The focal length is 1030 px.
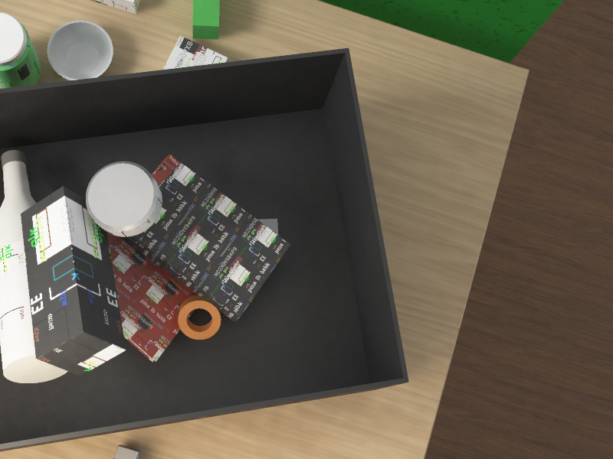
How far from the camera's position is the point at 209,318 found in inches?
53.70

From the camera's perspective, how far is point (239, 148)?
1.413 meters

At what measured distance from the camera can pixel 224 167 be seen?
55.34 inches

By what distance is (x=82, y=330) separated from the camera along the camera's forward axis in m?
1.087

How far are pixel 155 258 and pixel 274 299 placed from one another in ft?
0.619

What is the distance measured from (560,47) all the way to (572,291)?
21.29 inches

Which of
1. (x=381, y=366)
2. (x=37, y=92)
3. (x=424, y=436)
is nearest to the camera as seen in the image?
(x=37, y=92)

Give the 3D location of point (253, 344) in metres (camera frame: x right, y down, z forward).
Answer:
(-0.070, 0.153, 1.364)

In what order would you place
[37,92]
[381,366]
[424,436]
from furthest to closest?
[424,436] → [381,366] → [37,92]

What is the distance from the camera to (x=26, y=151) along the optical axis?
54.34 inches

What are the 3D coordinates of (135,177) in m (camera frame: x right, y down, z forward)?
(-0.199, -0.061, 1.197)

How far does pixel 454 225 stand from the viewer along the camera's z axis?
1.429 meters

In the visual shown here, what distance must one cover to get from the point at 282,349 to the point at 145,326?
0.639 feet

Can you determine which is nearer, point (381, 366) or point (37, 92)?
point (37, 92)

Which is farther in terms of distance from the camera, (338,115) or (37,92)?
(338,115)

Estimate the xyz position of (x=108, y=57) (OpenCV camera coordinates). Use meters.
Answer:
(-0.269, -0.234, 1.402)

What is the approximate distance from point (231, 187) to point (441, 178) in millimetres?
293

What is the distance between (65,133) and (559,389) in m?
1.218

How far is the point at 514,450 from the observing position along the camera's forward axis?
208.1 centimetres

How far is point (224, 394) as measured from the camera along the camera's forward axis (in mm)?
1347

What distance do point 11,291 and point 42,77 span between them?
1.165 feet

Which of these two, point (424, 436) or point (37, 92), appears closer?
point (37, 92)

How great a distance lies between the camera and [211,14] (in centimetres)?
139.9
